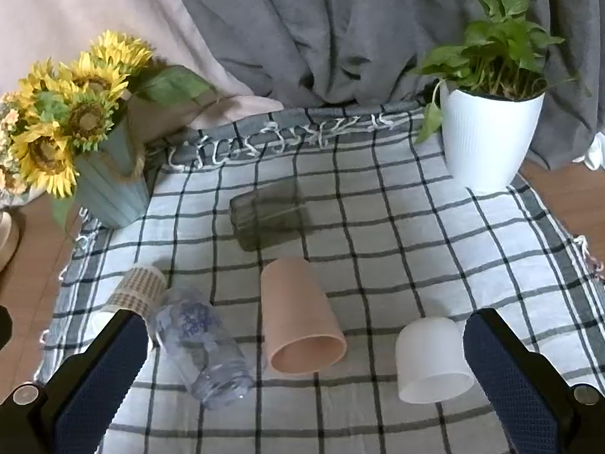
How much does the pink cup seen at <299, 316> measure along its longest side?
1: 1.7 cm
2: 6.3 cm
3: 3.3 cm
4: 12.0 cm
4
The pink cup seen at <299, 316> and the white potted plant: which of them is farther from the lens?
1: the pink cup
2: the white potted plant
2
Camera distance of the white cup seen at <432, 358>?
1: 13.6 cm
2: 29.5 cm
2
